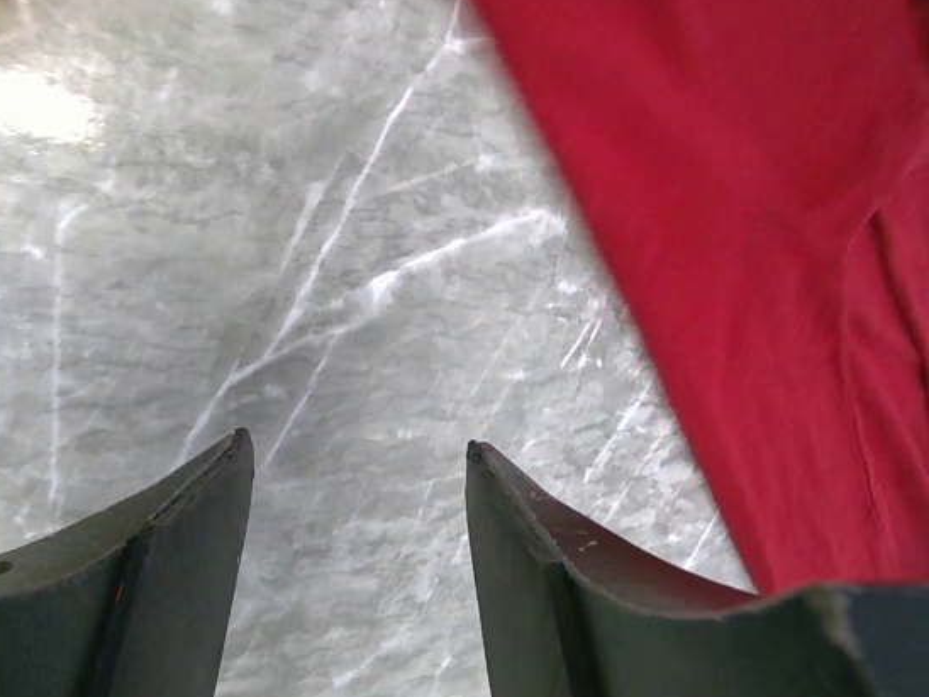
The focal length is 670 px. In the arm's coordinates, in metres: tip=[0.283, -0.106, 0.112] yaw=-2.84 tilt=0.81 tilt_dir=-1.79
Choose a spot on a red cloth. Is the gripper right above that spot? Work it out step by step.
Red cloth: at (731, 114)
Going straight down, the gripper lands at: (237, 369)
Offset right in the image ≈ 0.230 m
Offset up in the image ≈ 0.106 m
Image right, in the arm's axes = (cos(yaw), sin(yaw)) = (cos(-2.84), sin(-2.84)) = (-0.955, -0.297)
Image up, in the arm's axes = (-sin(yaw), cos(yaw)) = (0.297, -0.955)
Move = offset right × image right + offset up × image up = 0.230 × (-0.955, -0.297) + 0.106 × (0.297, -0.955) = (-0.188, -0.170) m
Goal = tip + move = (0.283, -0.106) + (-0.188, -0.170) = (0.095, -0.276) m
Distance to move = √((-0.188)² + (-0.170)²) = 0.253 m
Lined up (within 0.02 m)? 0.253 ≥ 0.02, so no
